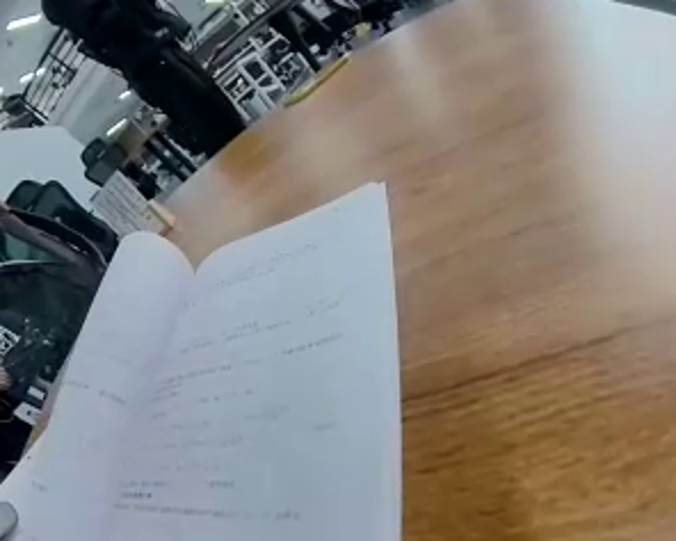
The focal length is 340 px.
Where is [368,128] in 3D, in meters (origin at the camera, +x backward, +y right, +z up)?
(-0.334, 0.029, 0.133)

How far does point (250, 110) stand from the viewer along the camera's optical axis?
4.748 meters

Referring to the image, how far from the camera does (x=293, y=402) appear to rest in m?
0.138

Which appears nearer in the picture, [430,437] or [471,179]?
[430,437]

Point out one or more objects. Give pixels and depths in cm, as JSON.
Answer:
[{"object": "page", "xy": [222, 400], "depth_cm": 16.2}]

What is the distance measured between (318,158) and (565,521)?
343mm

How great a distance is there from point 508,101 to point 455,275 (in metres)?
0.166

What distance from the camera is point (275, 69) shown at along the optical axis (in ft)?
15.875

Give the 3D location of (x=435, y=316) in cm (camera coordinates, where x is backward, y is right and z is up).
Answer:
(-13.5, 3.8, -1.7)

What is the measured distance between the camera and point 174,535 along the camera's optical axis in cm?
11.2

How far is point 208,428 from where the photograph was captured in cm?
15.2

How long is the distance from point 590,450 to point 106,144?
3.999 meters

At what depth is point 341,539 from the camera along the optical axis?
0.278ft

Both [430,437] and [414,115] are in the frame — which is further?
[414,115]

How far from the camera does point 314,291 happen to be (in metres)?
0.191

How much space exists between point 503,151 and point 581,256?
0.312 ft

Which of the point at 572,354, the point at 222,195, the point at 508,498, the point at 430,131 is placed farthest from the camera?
the point at 222,195

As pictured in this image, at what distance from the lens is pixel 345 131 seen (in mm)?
370
